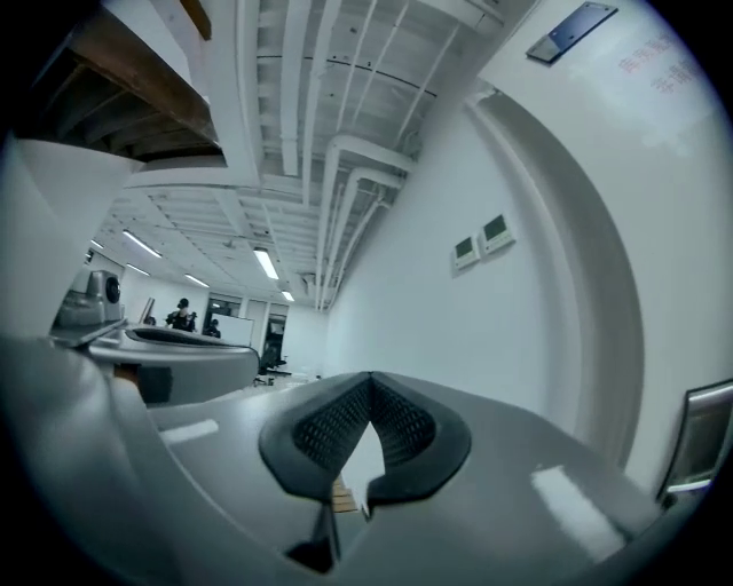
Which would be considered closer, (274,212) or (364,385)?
(364,385)

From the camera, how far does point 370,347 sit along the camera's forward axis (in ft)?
3.572

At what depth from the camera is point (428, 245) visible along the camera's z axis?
63.8 cm

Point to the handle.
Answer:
[700,442]

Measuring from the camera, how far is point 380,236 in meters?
1.310

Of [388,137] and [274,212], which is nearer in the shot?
[388,137]

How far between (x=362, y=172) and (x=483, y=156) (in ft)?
2.489

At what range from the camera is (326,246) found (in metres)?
1.896

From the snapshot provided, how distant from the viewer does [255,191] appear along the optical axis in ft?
3.930

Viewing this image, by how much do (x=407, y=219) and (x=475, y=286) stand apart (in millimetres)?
608

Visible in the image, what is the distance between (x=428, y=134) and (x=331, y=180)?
25.49 inches

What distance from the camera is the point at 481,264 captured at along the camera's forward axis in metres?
0.386

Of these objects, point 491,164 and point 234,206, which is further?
point 234,206

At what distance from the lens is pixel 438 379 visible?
45.7cm

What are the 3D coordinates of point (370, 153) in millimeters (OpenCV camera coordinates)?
(4, -746, 819)

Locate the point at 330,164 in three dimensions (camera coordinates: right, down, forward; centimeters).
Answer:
(-23.4, -73.6, 88.5)

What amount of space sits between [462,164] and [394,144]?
2.026ft

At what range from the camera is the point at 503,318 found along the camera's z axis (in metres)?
0.307
